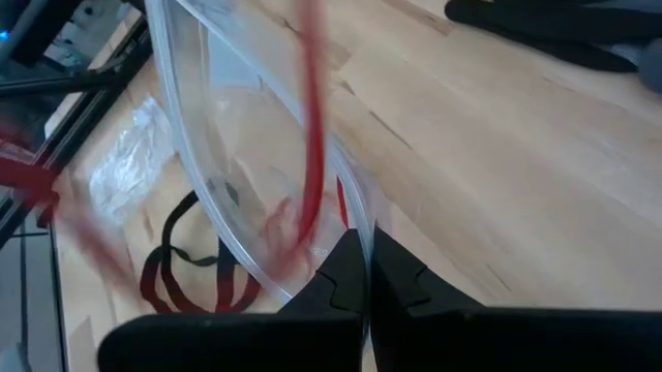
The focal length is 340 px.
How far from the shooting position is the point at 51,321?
0.441 m

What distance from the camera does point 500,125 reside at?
222 millimetres

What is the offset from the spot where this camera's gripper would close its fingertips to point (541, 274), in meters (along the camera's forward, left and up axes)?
(0.078, -0.109, -0.031)

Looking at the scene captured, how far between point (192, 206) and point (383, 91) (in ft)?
0.756

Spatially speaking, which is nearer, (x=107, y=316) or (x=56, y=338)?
(x=107, y=316)

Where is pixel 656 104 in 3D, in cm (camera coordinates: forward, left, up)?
(18.3, -18.0, 4.4)

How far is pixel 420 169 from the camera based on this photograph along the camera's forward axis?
24.2 centimetres

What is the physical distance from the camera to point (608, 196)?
7.14 inches

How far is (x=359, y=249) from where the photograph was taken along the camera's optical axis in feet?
0.277

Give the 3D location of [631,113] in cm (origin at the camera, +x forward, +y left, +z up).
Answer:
(18.7, -17.1, 4.1)

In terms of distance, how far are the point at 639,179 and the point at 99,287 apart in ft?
1.693

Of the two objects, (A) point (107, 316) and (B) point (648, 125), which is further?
(A) point (107, 316)

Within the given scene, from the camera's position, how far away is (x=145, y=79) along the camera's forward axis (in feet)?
1.684

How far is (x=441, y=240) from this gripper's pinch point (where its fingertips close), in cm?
12.9

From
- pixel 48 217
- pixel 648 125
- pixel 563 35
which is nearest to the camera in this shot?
pixel 648 125

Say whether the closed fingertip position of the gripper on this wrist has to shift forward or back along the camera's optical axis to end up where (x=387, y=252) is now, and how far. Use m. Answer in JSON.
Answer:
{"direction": "back", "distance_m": 0.027}

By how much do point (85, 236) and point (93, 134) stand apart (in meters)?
0.182

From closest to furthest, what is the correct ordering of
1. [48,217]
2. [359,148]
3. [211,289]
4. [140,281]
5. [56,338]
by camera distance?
1. [359,148]
2. [211,289]
3. [140,281]
4. [56,338]
5. [48,217]

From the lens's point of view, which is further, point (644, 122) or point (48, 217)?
point (48, 217)

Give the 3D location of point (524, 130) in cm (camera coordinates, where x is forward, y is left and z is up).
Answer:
(21.4, -12.6, 3.5)

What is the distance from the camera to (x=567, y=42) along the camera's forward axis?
0.209 meters

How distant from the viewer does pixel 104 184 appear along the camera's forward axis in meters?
0.478

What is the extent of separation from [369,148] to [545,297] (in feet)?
0.501

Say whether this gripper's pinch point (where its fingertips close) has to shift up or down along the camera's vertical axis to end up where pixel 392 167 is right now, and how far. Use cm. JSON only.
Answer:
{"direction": "up", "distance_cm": 3.2}

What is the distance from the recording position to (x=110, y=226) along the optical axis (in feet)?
1.430

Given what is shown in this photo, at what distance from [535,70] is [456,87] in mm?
50

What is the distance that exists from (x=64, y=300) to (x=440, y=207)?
49.4 centimetres
